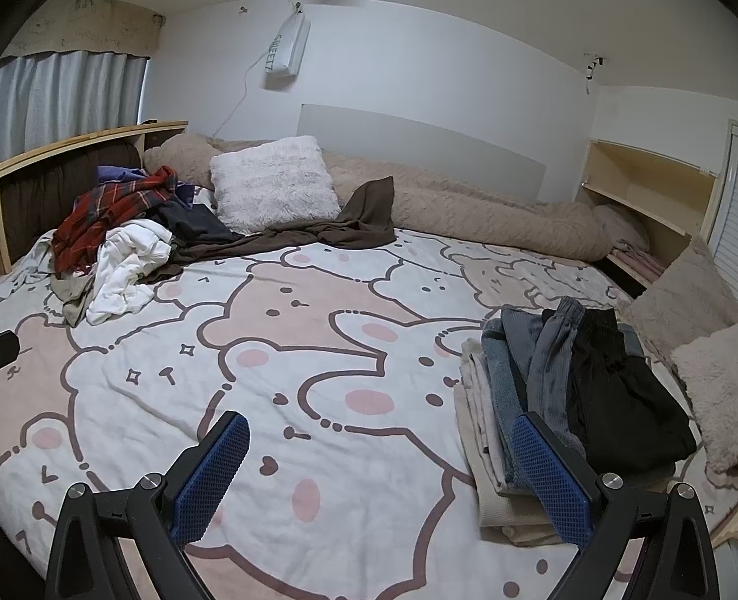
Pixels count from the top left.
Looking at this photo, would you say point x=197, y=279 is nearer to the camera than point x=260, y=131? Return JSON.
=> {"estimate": true}
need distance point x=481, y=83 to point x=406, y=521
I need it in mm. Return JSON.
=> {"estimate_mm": 1516}
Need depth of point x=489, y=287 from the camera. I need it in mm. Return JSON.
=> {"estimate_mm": 768}
